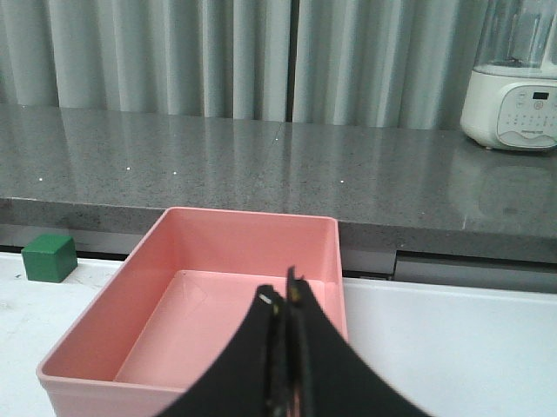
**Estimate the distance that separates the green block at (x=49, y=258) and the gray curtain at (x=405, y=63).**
I get 0.946 m.

